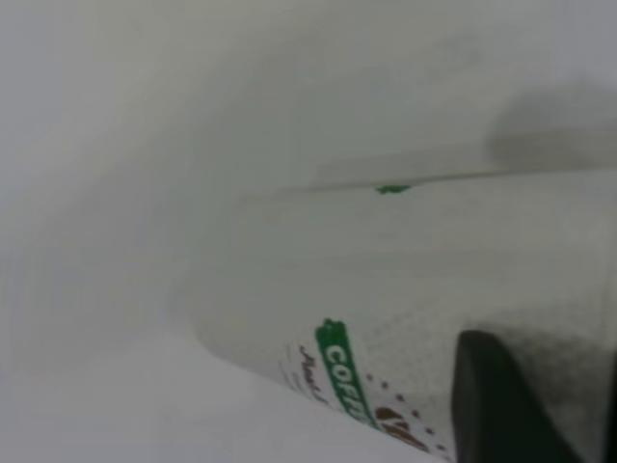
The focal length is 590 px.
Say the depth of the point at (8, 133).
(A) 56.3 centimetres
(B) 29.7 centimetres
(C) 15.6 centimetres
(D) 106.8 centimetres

(B) 29.7 centimetres

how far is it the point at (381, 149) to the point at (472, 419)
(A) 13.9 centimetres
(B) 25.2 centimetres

(A) 13.9 centimetres

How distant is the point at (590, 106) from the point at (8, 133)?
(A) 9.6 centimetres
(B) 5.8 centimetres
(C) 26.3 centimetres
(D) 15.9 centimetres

(C) 26.3 centimetres

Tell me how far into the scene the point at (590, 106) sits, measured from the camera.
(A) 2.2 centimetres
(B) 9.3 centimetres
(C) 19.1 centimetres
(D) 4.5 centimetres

(C) 19.1 centimetres

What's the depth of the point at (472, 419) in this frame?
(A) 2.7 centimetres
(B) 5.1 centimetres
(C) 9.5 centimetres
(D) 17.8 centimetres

(C) 9.5 centimetres

